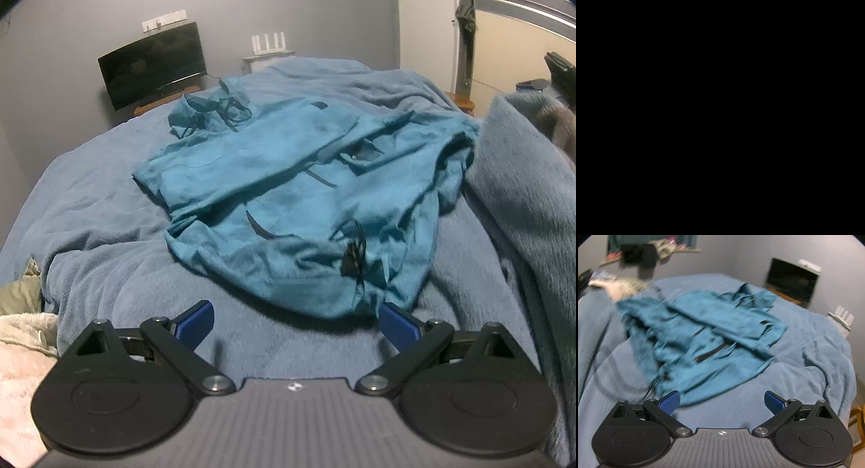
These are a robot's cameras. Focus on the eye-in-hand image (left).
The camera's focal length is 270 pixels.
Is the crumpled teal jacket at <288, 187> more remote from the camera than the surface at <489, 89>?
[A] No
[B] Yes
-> [A] No
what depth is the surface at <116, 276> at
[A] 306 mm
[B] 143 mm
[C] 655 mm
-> [A] 306 mm
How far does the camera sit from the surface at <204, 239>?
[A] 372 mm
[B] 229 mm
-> [A] 372 mm
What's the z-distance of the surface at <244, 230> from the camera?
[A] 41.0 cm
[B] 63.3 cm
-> [A] 41.0 cm
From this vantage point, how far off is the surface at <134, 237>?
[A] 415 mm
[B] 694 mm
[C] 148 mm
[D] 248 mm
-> [A] 415 mm
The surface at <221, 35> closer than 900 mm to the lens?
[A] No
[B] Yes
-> [A] No
